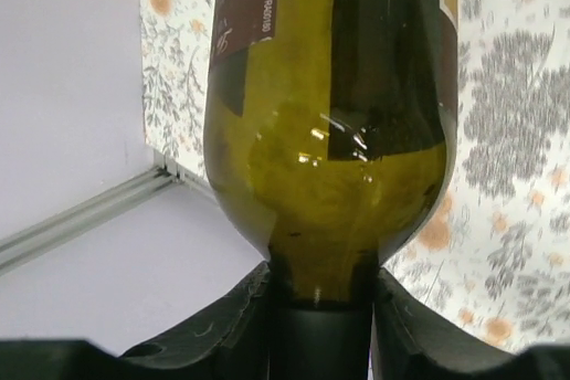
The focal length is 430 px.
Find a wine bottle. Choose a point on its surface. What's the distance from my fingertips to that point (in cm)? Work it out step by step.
Where the fingertips would meet: pixel (321, 273), depth ≈ 14.9 cm
Wine bottle: pixel (329, 136), depth ≈ 10.2 cm
Ahead = object depth - fingertip depth = 10.2 - 14.9 = -4.7 cm
Right of the fingertips ≈ 0.2 cm
Down from the fingertips ≈ -3.8 cm
Straight-line distance = sqrt(ahead^2 + right^2 + down^2) = sqrt((-4.7)^2 + 0.2^2 + (-3.8)^2) = 6.0 cm
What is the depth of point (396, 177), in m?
0.107
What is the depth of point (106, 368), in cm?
4.0
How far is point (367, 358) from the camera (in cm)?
12.3
